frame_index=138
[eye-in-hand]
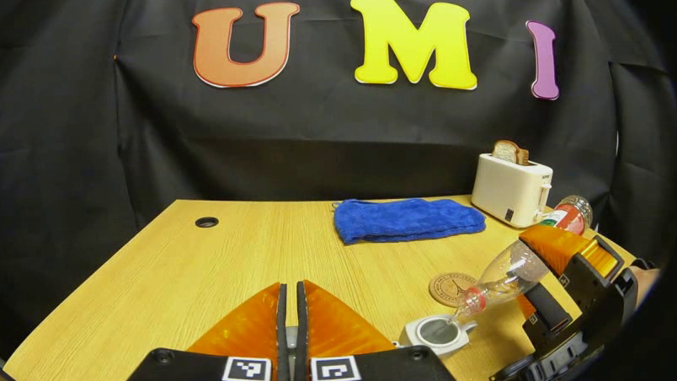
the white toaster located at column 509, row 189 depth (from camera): 549 mm.
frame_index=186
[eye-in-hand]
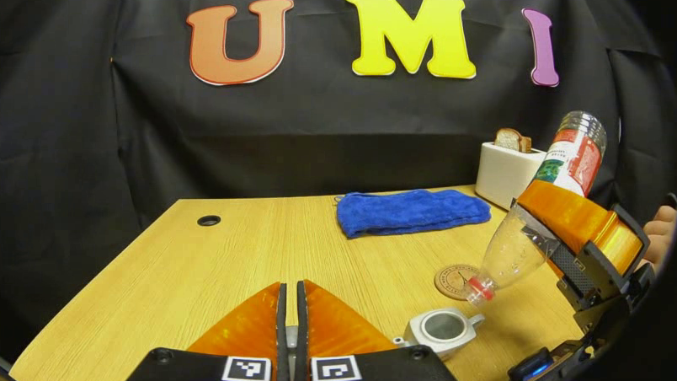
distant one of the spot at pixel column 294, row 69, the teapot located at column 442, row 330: The spot at pixel column 294, row 69.
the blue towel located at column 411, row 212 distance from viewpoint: 536 mm.
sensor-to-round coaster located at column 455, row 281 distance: 352 mm.
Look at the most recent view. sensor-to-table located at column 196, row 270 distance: 351 mm.
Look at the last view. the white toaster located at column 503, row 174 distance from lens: 568 mm.
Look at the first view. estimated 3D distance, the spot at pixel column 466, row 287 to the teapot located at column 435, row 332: 174 mm.
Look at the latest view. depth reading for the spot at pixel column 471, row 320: 212 mm.
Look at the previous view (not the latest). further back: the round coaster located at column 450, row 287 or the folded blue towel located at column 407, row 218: The folded blue towel.
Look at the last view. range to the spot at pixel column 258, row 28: 568 mm.
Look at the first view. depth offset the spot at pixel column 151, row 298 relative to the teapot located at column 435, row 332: 51 mm.
